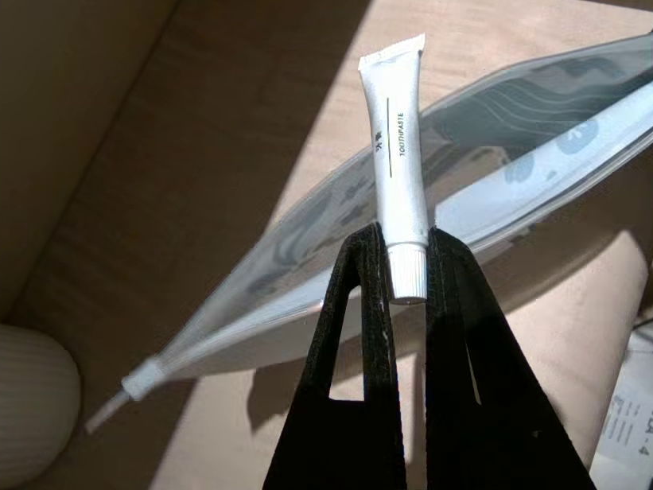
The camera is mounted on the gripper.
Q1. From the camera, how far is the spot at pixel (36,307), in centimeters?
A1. Maybe 35.6cm.

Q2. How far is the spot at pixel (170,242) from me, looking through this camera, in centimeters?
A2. I'd say 34.3cm.

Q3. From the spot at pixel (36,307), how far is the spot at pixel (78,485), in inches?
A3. It's about 4.8in.

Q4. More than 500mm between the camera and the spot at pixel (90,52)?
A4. No

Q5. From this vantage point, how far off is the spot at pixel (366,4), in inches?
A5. I'd say 14.1in.

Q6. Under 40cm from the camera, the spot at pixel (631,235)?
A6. Yes

